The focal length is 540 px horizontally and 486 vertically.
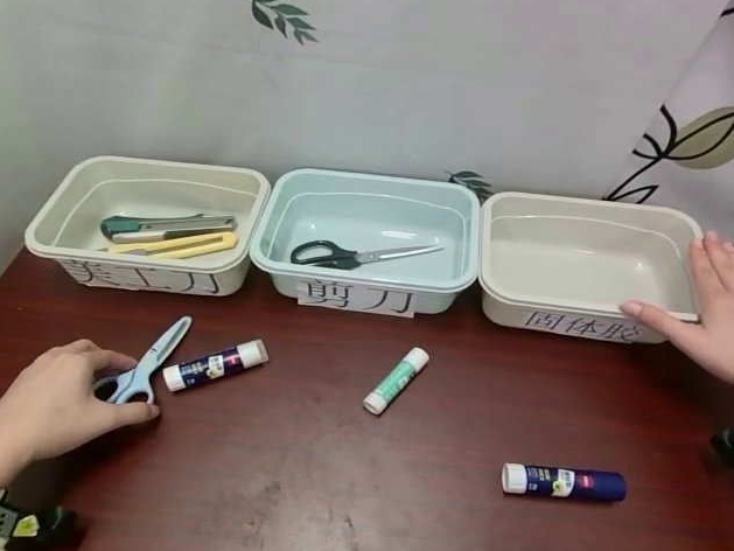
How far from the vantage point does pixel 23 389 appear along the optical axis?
0.403m

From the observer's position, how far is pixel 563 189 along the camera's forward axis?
61.7 centimetres

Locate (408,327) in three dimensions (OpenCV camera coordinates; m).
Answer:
(0.044, 0.061, 0.568)

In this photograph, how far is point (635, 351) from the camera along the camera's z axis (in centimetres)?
55.0

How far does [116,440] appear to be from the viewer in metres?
0.474

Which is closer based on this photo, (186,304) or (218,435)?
(218,435)

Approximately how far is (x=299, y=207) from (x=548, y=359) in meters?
0.334

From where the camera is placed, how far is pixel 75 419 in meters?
0.407

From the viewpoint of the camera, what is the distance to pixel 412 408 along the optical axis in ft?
1.672

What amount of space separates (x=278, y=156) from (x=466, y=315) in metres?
0.292

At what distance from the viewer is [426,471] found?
46.7 centimetres

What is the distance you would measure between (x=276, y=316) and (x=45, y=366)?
0.218 metres

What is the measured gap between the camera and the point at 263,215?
548mm

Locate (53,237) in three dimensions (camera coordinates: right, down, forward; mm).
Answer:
(-328, -44, 563)

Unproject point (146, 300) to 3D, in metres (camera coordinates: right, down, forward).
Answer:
(-0.237, 0.030, 0.576)

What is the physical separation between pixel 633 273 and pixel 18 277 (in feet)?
2.251

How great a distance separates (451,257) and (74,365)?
1.250 feet

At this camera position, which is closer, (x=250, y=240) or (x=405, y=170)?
(x=250, y=240)

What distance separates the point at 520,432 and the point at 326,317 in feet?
0.755

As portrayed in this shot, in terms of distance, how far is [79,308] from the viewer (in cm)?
56.6

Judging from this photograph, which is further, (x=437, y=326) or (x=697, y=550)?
(x=437, y=326)
